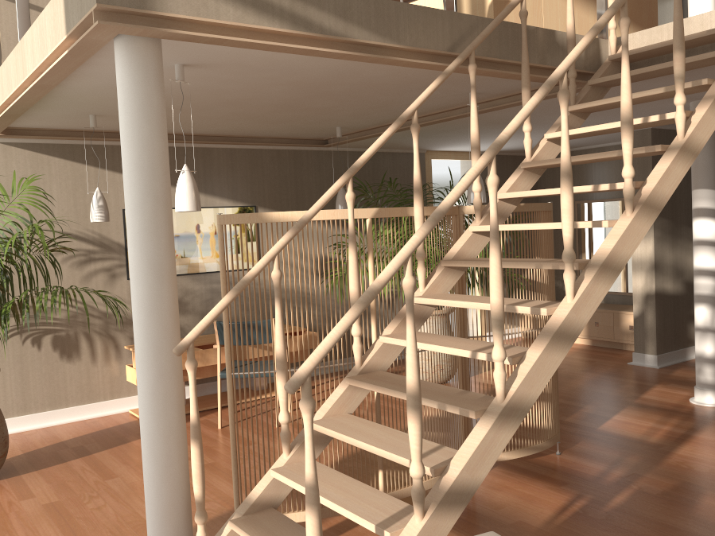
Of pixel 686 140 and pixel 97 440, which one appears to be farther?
pixel 97 440

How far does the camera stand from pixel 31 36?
3778mm

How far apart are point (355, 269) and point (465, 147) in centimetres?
517

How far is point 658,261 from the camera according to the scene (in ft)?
23.0

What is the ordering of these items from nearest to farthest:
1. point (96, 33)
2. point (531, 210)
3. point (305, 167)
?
1. point (96, 33)
2. point (531, 210)
3. point (305, 167)

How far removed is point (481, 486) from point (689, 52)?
2860 mm

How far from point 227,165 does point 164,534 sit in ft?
14.2

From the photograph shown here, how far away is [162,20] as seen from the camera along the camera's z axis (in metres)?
2.98

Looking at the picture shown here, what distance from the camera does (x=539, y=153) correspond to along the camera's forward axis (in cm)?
408

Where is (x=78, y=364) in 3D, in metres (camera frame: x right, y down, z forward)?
(-2.41, 0.83, 6.10)

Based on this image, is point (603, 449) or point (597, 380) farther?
point (597, 380)

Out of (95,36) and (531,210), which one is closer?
(95,36)

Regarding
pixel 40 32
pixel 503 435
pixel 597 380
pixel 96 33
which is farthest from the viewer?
pixel 597 380

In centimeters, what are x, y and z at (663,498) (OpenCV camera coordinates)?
(166, 125, 382)

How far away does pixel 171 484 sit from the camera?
3123 mm

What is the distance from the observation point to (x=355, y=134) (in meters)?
6.96

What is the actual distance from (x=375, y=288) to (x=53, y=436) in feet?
14.3

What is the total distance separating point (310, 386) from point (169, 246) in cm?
126

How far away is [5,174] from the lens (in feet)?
18.9

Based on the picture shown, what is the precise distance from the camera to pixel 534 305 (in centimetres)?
295

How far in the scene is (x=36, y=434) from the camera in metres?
5.71

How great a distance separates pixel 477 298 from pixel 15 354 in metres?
4.24

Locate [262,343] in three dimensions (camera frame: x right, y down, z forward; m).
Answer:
(-0.46, 0.37, 3.45)
